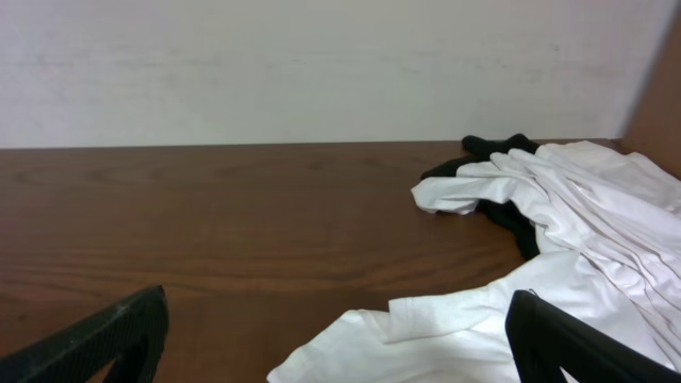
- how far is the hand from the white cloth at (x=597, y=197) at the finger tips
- 15.5 inches
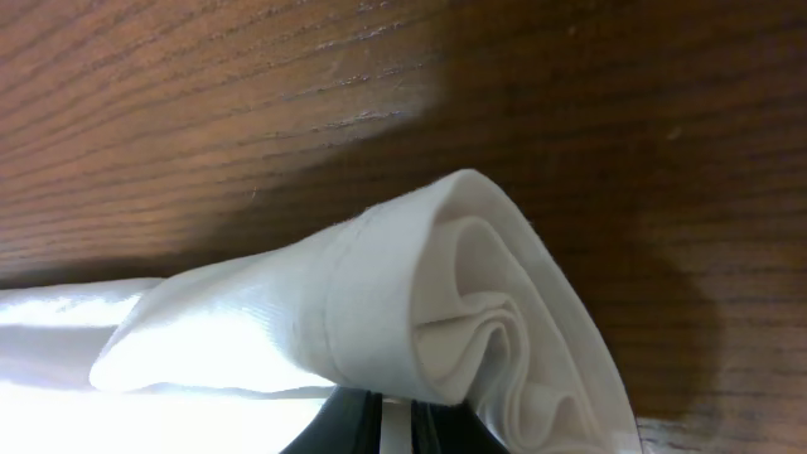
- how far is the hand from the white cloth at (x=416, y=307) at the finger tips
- 1.7 inches
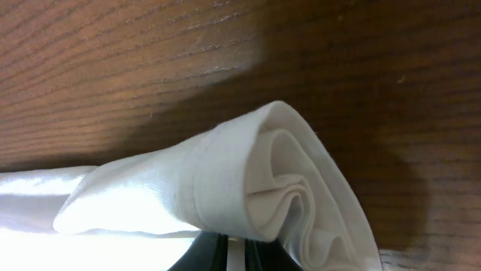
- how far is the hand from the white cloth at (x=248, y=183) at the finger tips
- 1.7 inches
